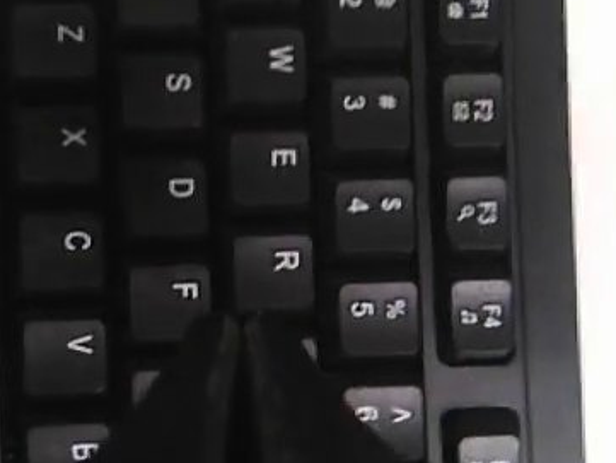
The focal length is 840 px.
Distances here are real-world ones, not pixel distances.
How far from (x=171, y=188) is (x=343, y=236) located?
32mm

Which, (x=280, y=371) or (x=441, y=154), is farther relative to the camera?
(x=441, y=154)

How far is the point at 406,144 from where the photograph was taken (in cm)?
15.2

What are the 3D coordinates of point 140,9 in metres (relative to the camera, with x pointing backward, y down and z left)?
(-0.144, -0.039, 0.029)

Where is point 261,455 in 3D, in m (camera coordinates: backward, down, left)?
(-0.081, 0.021, 0.004)

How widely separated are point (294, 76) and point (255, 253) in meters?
0.03

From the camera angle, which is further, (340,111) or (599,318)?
(599,318)

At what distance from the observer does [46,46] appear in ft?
0.47

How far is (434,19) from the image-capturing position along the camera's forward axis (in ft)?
0.50

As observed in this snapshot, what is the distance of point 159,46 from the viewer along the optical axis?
0.482 ft

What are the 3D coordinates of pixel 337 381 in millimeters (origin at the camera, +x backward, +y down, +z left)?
(-154, 27, -5)

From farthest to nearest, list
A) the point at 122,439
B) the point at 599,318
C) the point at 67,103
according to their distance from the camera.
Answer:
1. the point at 599,318
2. the point at 67,103
3. the point at 122,439

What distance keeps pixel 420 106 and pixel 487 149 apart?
14 mm

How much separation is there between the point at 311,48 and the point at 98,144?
0.138 feet

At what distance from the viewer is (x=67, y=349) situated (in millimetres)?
145

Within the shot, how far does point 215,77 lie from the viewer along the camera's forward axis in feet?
0.49

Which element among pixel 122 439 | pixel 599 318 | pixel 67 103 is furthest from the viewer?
pixel 599 318

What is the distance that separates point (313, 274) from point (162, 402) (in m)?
0.07

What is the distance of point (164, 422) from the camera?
86 mm

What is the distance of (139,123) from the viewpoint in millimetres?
145

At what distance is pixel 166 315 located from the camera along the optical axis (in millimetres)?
148
